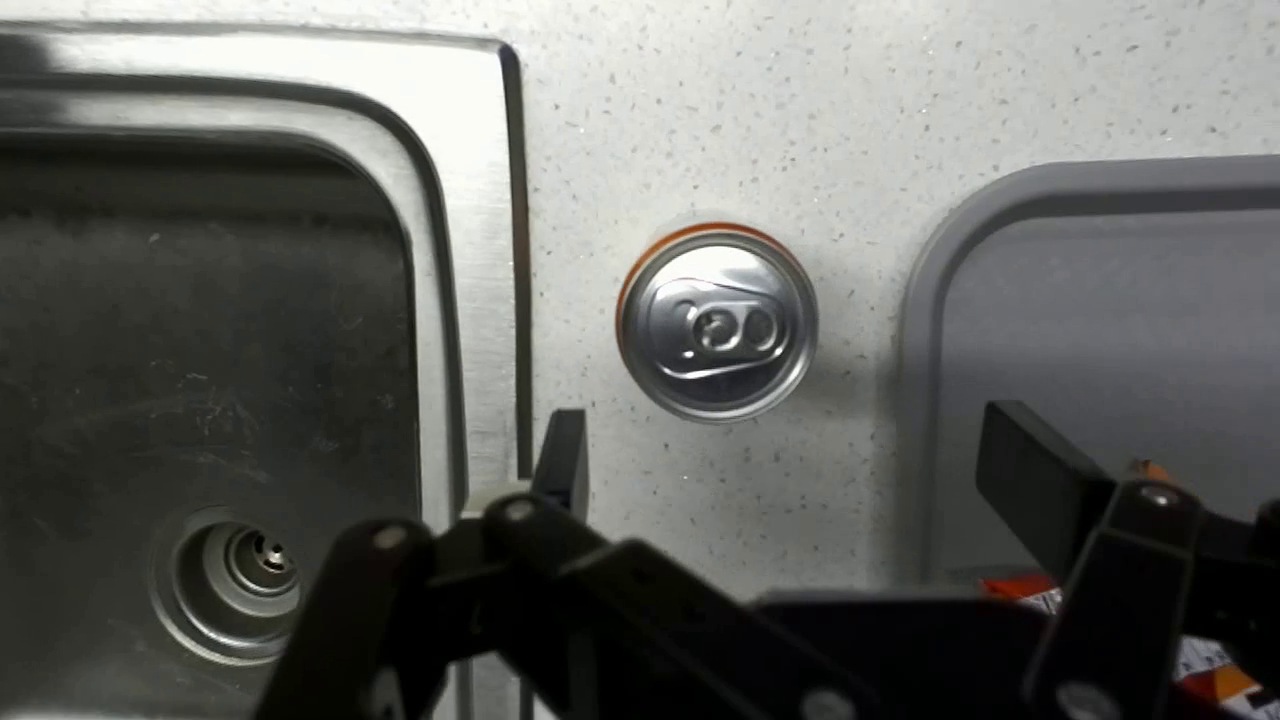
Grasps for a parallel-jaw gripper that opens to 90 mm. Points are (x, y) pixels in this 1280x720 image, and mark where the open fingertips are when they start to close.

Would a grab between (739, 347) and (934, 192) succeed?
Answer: No

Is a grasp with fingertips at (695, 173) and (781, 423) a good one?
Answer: Yes

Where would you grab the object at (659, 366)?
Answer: [[592, 339], [838, 286]]

